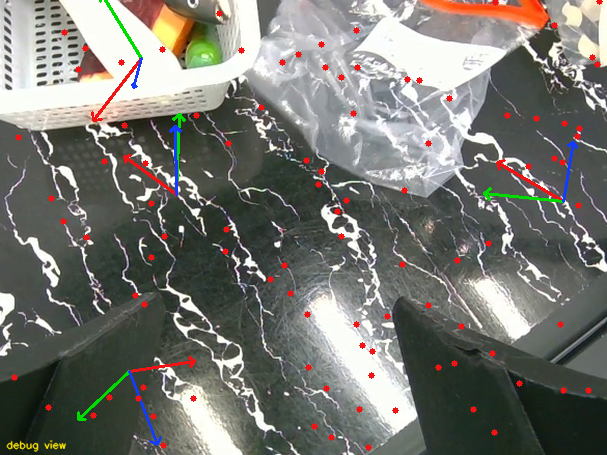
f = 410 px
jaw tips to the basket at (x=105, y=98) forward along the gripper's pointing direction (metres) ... 0.192
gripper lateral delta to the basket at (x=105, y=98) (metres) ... 0.129 to the left
